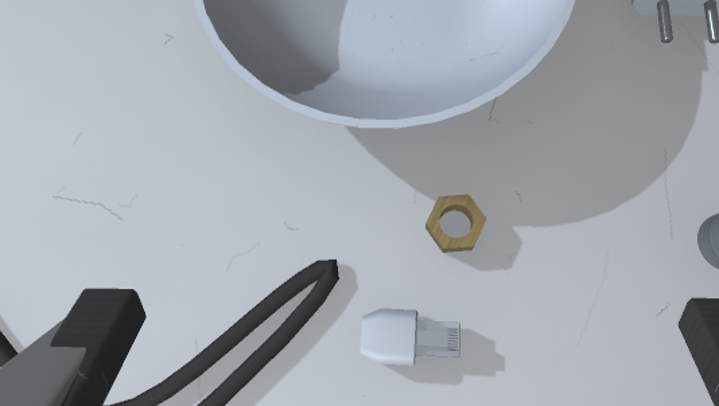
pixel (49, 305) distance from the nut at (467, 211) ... 15.7 centimeters
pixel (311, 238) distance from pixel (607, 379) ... 11.8 centimeters
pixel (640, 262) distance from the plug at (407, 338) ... 9.1 centimeters
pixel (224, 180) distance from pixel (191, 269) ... 3.5 centimeters
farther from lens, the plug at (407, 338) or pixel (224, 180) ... pixel (224, 180)
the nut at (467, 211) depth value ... 20.9 centimeters
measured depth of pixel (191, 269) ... 22.2 centimeters
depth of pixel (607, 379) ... 19.7 centimeters
